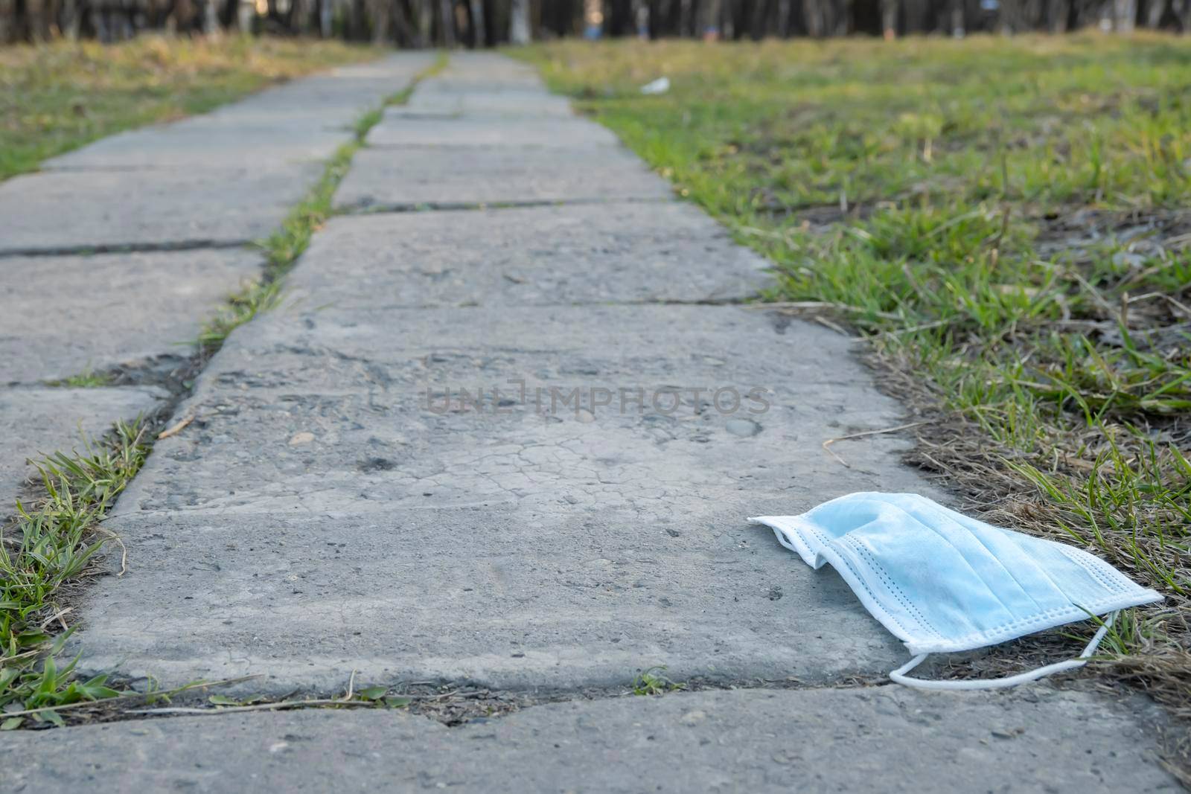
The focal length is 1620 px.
1. what is distance between the mask ear loop seen at (1000,681) and the medical face mask seen at (953,579)
Roughly is fine.
about 69mm
2. how long is the medical face mask seen at (953,579)
Roughly is fine.
about 186mm
3. Distance from camera: which is greater, the mask ear loop seen at (1000,681) or the paving slab seen at (499,505)?
the paving slab
